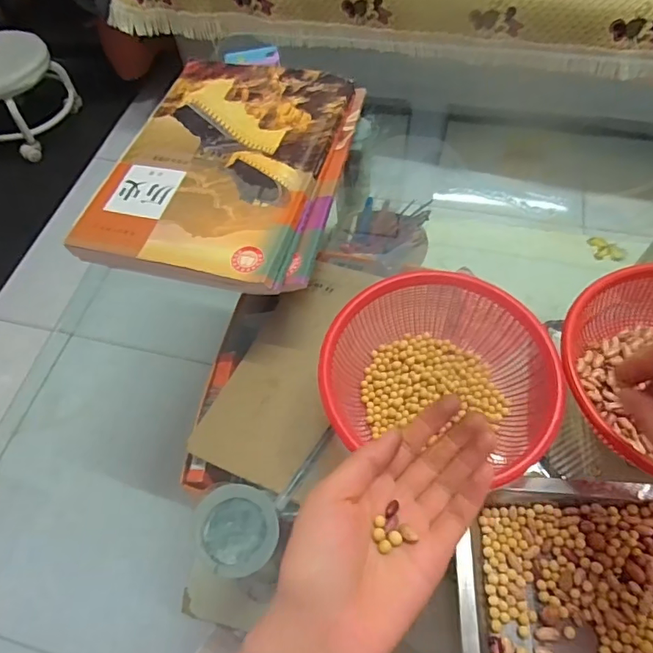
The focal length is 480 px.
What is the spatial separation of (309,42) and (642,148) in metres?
1.177

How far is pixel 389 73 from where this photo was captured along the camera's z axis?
162.2cm

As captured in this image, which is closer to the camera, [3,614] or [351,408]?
[351,408]

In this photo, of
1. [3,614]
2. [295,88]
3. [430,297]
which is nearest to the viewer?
[430,297]

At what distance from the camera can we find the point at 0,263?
1.619 meters

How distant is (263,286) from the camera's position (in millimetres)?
414

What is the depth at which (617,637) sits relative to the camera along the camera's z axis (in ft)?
0.992

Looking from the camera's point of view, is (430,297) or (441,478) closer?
(441,478)

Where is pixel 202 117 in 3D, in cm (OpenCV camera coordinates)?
(-13.6, -23.0, 53.2)

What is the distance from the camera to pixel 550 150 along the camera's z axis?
1.779 metres

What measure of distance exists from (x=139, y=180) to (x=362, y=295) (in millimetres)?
273

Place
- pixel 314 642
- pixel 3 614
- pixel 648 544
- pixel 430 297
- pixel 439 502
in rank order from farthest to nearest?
pixel 3 614, pixel 430 297, pixel 648 544, pixel 439 502, pixel 314 642

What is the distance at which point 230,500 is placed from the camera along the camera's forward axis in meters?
0.368

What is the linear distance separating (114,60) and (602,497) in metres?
1.347

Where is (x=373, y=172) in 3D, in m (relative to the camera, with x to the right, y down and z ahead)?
(0.187, -0.609, 1.903)

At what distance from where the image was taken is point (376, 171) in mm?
1902

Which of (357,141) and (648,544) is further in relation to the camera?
(357,141)

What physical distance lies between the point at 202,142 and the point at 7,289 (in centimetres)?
77.7

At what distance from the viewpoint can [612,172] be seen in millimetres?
1660

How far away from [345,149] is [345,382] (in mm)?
279

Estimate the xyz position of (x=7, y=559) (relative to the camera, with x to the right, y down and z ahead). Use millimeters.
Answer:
(-504, 368, 762)

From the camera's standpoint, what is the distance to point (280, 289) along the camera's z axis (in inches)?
16.78

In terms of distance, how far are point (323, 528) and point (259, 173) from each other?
35.2 centimetres
